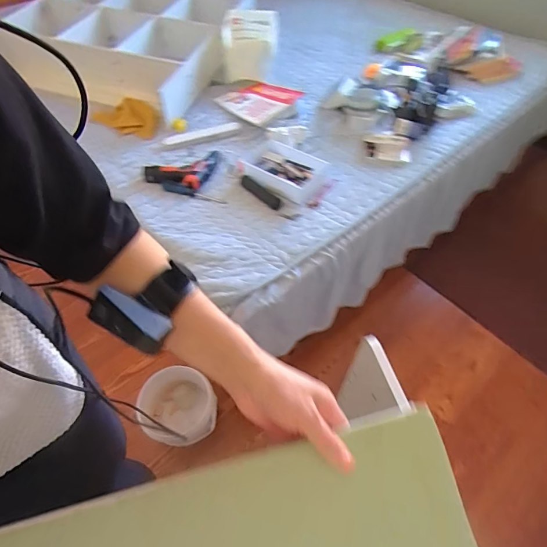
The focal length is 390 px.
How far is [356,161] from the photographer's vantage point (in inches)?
46.89

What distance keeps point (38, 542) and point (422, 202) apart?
3.761 ft

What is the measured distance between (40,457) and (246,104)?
120.8 centimetres

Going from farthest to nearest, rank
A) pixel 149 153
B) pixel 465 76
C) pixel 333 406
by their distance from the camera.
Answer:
pixel 465 76 → pixel 149 153 → pixel 333 406

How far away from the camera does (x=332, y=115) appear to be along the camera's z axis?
4.337ft

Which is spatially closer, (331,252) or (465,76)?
(331,252)

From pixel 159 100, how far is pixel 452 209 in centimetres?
110.2

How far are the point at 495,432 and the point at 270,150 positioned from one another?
41.49 inches

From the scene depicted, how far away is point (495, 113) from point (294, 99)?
0.661 m

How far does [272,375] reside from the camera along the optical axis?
0.340 meters

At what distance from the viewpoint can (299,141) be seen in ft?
4.089

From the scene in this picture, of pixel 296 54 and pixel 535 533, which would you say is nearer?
pixel 535 533

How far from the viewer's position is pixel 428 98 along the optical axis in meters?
1.226

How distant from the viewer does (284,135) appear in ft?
3.913

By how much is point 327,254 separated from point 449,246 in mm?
701

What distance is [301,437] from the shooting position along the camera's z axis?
0.341m

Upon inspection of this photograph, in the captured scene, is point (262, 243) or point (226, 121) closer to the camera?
point (262, 243)

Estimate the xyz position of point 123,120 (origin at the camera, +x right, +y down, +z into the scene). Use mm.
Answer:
(-513, -525, 1341)

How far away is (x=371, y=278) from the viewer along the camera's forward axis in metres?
1.305

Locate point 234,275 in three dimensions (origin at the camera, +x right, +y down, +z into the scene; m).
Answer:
(-0.090, 0.005, 0.914)

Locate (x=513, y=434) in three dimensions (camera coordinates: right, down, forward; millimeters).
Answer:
(691, 465, 1126)

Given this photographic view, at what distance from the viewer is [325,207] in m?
1.047

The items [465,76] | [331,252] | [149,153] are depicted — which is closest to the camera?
[331,252]
